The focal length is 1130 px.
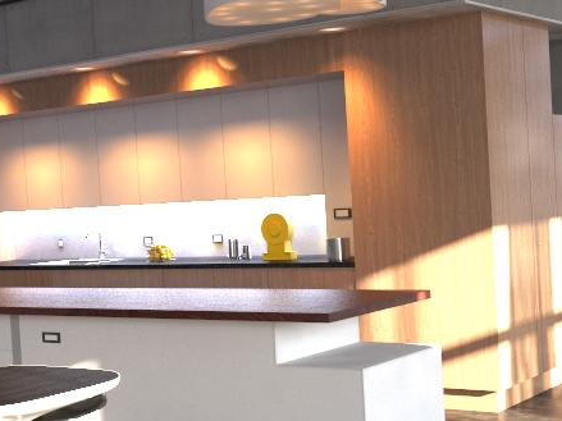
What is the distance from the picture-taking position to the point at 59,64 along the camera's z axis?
919 centimetres

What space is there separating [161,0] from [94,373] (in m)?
4.76

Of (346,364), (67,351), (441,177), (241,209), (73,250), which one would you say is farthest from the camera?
(73,250)

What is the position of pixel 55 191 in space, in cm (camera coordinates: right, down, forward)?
(-215, -18, 1074)

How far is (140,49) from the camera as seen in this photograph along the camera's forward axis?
28.5 ft

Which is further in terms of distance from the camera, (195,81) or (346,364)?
(195,81)

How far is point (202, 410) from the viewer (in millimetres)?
6450

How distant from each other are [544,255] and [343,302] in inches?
105

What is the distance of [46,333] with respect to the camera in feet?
23.4

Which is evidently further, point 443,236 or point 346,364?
point 443,236

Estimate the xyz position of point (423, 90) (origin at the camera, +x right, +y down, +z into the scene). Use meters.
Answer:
(0.98, -0.83, 7.91)

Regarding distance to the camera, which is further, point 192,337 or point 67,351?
point 67,351

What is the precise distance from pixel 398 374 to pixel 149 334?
1504 mm

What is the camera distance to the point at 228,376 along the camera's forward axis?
6.33 metres

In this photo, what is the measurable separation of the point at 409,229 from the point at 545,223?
1.14 meters

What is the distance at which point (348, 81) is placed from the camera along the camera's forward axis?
8.24 m

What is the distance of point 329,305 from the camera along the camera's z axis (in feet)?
20.3

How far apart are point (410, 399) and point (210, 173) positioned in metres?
3.90

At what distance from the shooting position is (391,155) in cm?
807

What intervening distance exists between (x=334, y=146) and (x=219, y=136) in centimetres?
114

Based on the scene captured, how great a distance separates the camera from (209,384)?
6.42 meters

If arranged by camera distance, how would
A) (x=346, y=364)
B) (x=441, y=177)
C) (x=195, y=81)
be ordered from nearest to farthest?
(x=346, y=364)
(x=441, y=177)
(x=195, y=81)

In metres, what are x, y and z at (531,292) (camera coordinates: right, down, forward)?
(1.79, 0.59, 8.20)
